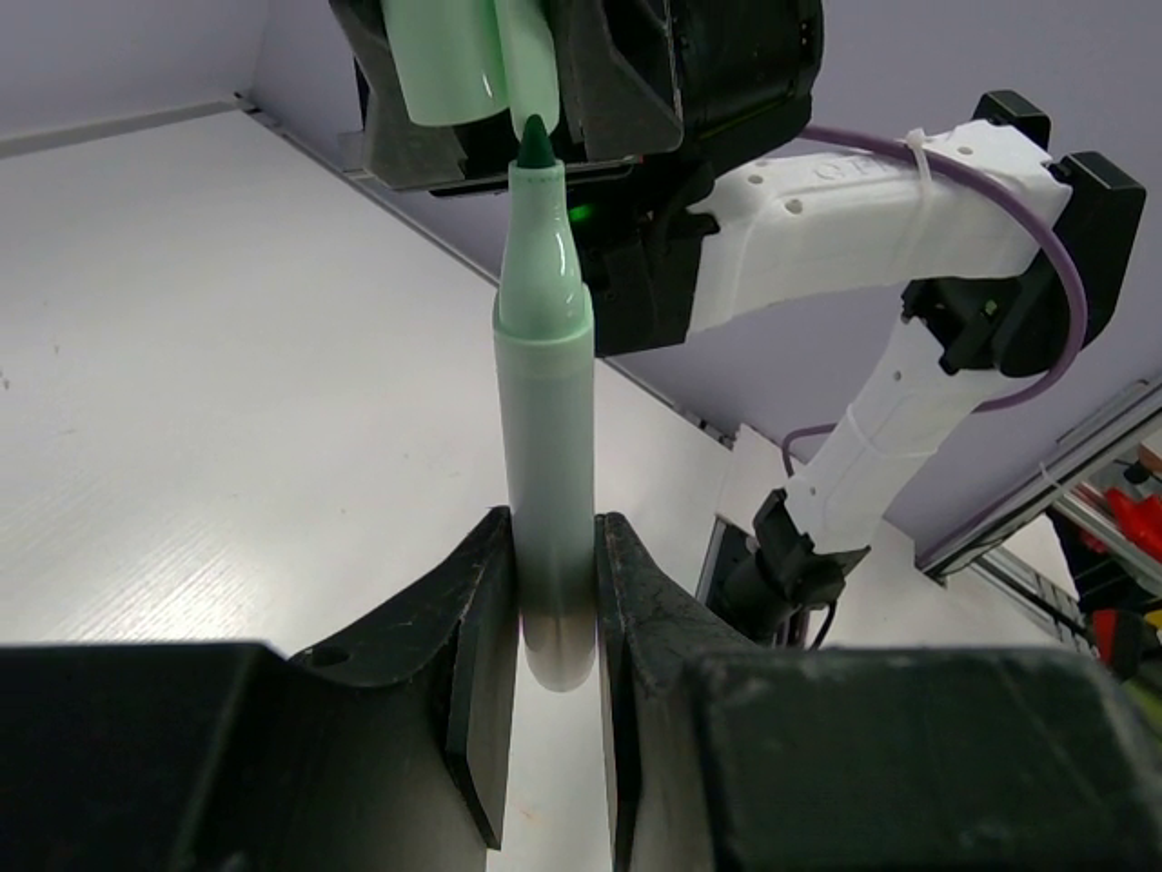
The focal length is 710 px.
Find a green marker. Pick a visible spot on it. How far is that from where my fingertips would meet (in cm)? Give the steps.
Where the fingertips would meet: pixel (558, 523), depth ≈ 14.9 cm
Green marker: pixel (543, 398), depth ≈ 10.7 cm
Forward = object depth - fingertip depth = 10.7 - 14.9 = -4.2 cm
Right of the fingertips ≈ -0.1 cm
Down from the fingertips ≈ -2.3 cm
Distance = √(forward² + right² + down²) = √((-4.2)² + (-0.1)² + (-2.3)²) = 4.8 cm
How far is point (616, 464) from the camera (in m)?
0.728
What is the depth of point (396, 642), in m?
0.080
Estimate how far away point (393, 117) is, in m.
0.116
